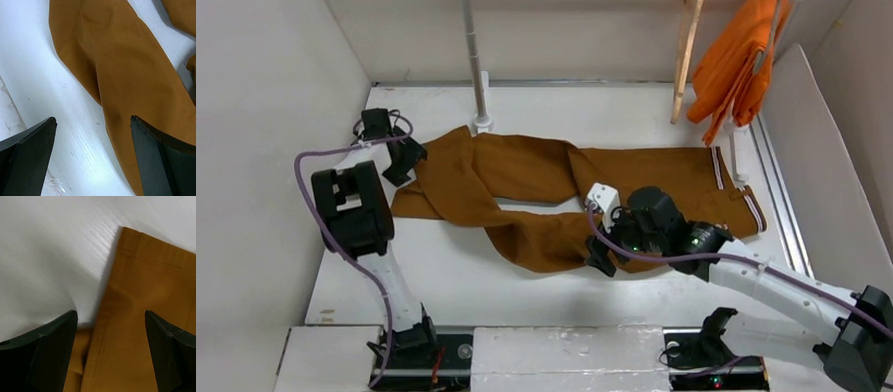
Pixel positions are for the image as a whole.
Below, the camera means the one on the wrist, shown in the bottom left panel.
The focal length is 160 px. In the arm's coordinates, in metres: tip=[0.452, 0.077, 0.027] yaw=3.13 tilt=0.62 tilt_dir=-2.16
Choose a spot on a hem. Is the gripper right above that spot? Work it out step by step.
Hem: at (170, 255)
Going straight down, the gripper lands at: (107, 309)
Gap right in the picture ≈ 0.069 m
Gap up in the picture ≈ 0.049 m
Picture right, in the arm's axes = (cos(yaw), sin(yaw)) = (cos(3.13), sin(3.13)) = (-1.000, 0.012)
Picture up, in the arm's axes = (-sin(yaw), cos(yaw)) = (-0.012, -1.000)
Move = gap right · picture right + gap up · picture up = 0.069 · (-1.000, 0.012) + 0.049 · (-0.012, -1.000) = (-0.070, -0.048) m
Goal = tip + move = (0.452, 0.077) + (-0.070, -0.048) = (0.382, 0.029) m
Distance to move = √((-0.070)² + (-0.048)²) = 0.085 m
Lined up (within 0.02 m)? 0.085 ≥ 0.02, so no
